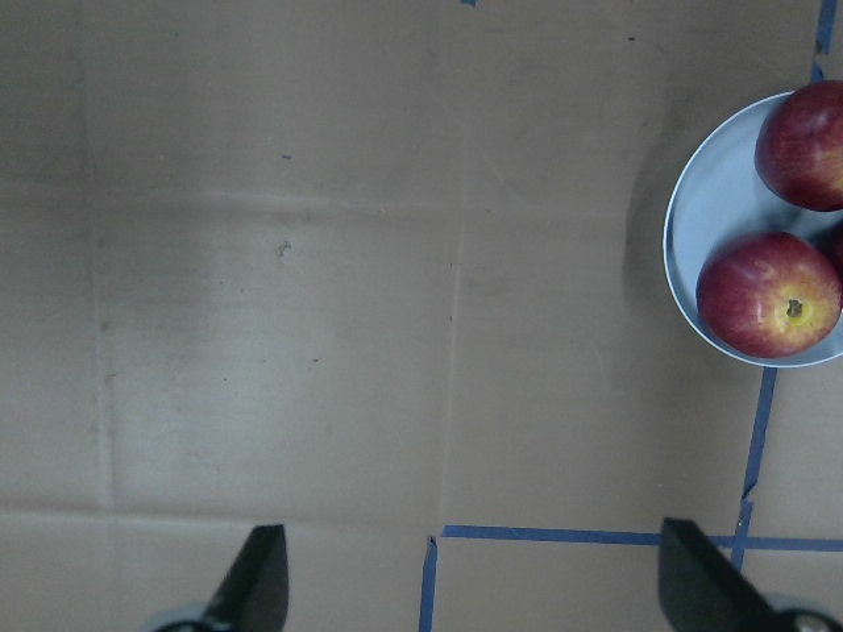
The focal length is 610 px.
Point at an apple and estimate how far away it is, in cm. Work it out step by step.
Pixel: (768, 289)
Opposite edges: (769, 232), (769, 357)
Apparent size = 357 - 232 = 125 px
Real size ≈ 7.7 cm
Depth = focal length * real size / apparent size = 610 * 7.7 / 125 = 37.6 cm
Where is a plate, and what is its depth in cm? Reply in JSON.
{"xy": [721, 200], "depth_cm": 41.2}
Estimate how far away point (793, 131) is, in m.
0.353
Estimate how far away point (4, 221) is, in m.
0.409
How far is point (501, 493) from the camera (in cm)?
45.4
